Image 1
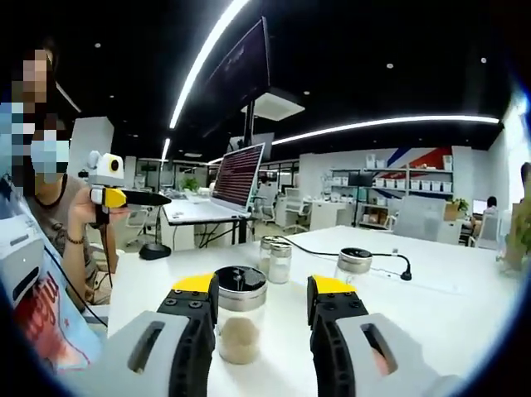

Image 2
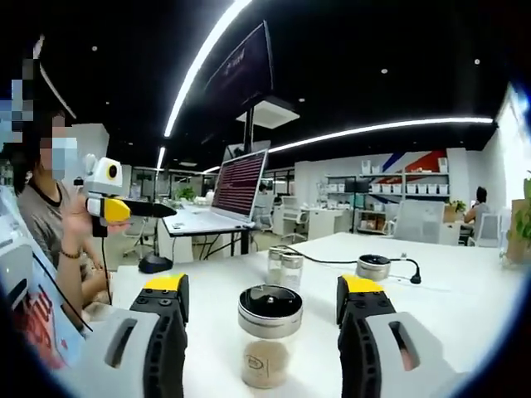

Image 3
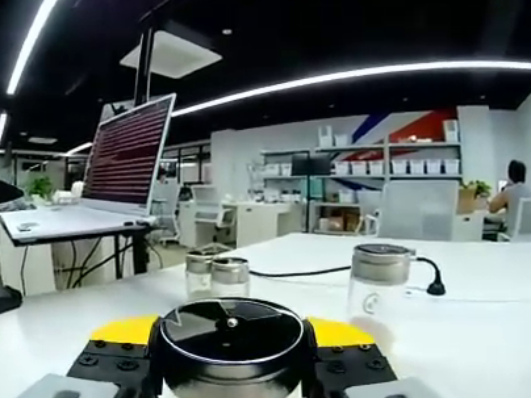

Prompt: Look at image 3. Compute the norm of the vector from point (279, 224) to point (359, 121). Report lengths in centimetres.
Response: 288.2 centimetres.

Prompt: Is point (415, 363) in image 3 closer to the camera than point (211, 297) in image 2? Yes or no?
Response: Yes.

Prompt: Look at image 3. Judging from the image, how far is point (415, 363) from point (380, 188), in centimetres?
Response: 500.2 centimetres.

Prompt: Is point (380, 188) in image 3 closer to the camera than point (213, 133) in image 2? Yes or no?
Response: No.

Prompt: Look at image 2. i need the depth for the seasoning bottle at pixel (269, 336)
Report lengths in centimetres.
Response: 10.2 centimetres.

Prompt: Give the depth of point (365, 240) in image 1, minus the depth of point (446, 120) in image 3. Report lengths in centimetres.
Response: -335.2 centimetres.

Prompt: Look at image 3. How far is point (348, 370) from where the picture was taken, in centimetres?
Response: 6.7 centimetres.

